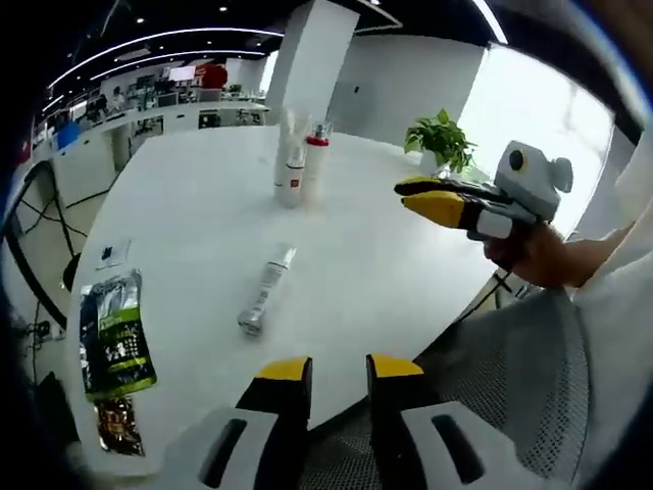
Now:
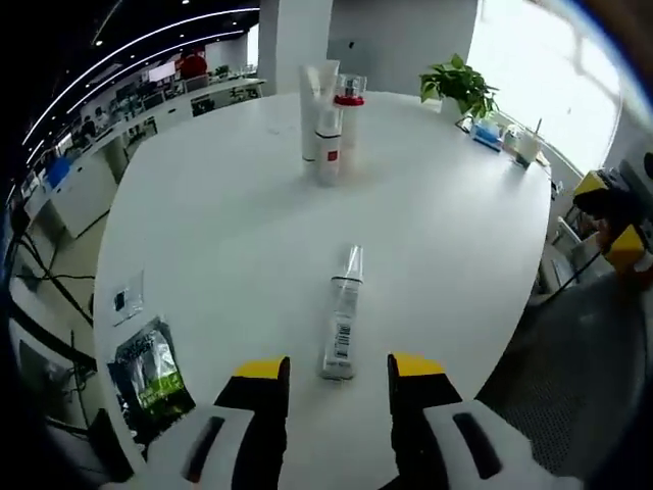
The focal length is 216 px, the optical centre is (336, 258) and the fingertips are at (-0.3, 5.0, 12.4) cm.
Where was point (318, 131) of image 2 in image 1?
[287, 162]
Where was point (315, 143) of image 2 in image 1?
[284, 171]
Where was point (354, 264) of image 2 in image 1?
[287, 257]
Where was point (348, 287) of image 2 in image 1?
[276, 270]
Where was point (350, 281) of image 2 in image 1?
[279, 266]
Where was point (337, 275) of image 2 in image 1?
[271, 261]
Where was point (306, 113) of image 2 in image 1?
[282, 147]
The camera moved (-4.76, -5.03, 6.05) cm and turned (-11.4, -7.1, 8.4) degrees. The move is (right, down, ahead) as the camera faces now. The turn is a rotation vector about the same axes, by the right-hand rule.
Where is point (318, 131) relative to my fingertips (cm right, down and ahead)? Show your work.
Same point in image 1: (287, 162)
Lens distortion: too large to triangulate
Depth ≈ 24.5 cm
Right of the camera ≈ -2.3 cm
Down from the camera ≈ -16.5 cm
Offset = (right, down, depth) − fingertips = (-2.3, -16.5, 24.5) − (-0.3, 5.0, 12.4) = (-2.0, -21.5, 12.1) cm
Between the fingers? no
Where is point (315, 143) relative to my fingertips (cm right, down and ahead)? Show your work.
Same point in image 1: (284, 171)
Lens distortion: too large to triangulate
Depth ≈ 26.1 cm
Right of the camera ≈ -2.8 cm
Down from the camera ≈ -15.4 cm
Offset = (right, down, depth) − fingertips = (-2.8, -15.4, 26.1) − (-0.3, 5.0, 12.4) = (-2.5, -20.4, 13.7) cm
Between the fingers? no
